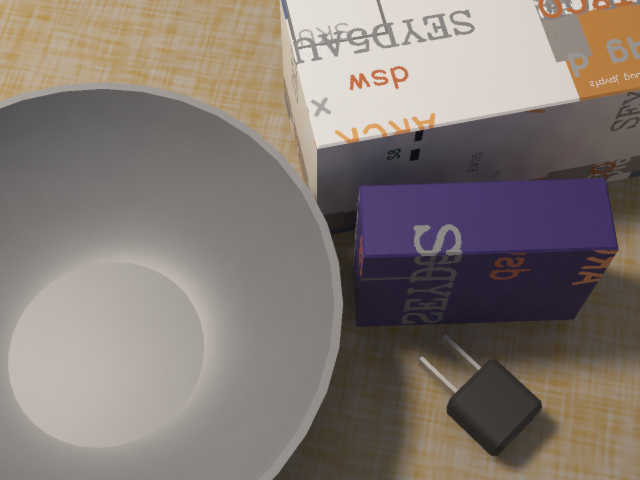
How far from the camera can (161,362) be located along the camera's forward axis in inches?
15.14

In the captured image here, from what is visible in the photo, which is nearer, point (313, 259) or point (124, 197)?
point (313, 259)

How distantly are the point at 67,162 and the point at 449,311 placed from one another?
0.521ft

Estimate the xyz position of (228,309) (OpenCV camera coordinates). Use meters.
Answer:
(-0.035, 0.027, 0.392)

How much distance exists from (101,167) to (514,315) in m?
0.171

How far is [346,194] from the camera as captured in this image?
0.382 m

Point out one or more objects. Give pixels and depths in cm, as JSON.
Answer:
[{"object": "plug", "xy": [487, 401], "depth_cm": 36.6}]

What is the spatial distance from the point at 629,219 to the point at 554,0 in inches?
3.90

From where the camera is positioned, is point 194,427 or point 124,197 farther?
point 124,197

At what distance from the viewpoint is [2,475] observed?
357 mm

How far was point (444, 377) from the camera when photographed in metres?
0.375

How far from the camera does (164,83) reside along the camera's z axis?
0.443 m

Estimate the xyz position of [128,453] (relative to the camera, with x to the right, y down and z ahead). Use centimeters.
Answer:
(-7.0, 7.8, 36.9)

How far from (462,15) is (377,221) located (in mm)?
88

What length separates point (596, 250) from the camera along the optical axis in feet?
1.105

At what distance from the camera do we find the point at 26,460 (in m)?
0.366

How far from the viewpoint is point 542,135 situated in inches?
14.68

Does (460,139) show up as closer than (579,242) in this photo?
No
